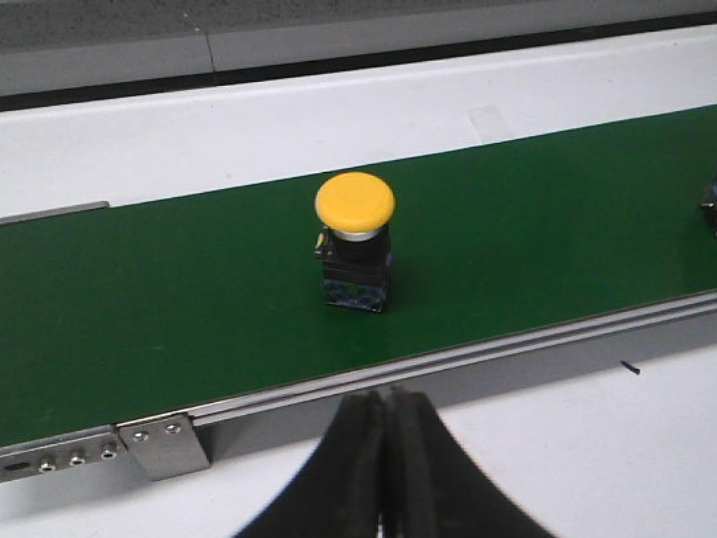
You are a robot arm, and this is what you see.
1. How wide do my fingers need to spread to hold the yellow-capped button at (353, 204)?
3.7 centimetres.
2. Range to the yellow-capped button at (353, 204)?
30.6 centimetres.
